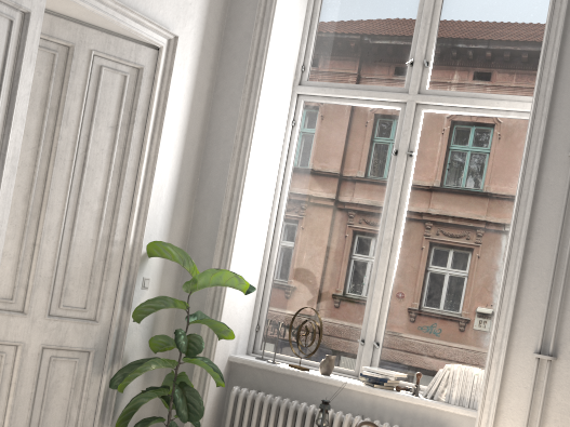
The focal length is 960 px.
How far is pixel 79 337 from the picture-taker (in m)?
5.77

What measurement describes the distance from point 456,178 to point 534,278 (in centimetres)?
104

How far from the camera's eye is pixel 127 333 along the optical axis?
597 centimetres

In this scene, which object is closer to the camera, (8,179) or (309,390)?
(8,179)

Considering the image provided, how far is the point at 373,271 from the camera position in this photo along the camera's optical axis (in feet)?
21.4

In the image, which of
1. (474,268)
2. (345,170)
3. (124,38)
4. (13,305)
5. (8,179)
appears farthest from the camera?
(345,170)

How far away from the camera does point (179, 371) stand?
6.48m

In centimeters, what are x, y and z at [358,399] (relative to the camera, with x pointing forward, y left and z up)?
(621, -48, -121)

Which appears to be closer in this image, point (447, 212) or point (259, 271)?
point (447, 212)

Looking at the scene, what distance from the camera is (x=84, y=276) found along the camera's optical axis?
579 cm

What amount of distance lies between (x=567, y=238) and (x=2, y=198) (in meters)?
3.14

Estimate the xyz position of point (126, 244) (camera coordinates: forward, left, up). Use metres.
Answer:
(5.93, 0.99, -0.20)

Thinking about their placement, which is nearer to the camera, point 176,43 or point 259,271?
point 176,43

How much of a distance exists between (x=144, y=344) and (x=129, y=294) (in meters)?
0.45

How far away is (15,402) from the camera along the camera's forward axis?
551 cm

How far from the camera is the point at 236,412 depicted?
251 inches

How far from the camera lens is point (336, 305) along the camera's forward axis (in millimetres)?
6612

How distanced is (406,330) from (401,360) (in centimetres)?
20

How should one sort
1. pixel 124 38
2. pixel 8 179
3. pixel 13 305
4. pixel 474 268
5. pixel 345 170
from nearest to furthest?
pixel 8 179 → pixel 13 305 → pixel 124 38 → pixel 474 268 → pixel 345 170

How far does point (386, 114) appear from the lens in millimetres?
6645

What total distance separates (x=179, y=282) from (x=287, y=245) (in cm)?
83

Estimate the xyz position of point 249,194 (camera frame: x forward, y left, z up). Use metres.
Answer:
(6.53, 0.24, 0.13)

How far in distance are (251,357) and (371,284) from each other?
3.26 feet
